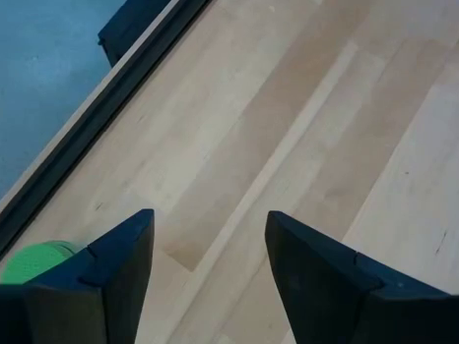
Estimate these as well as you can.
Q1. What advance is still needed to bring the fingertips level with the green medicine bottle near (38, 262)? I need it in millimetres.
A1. 70 millimetres

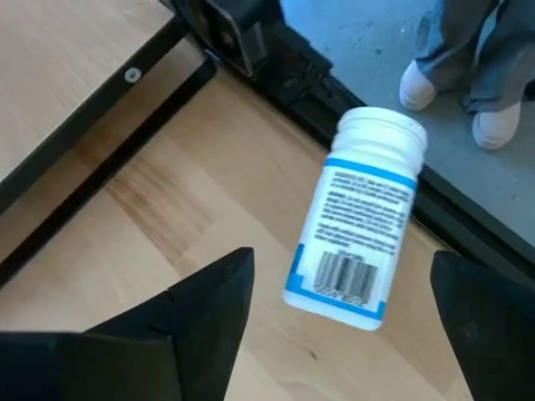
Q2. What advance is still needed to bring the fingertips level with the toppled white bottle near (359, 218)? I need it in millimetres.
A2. 32 millimetres

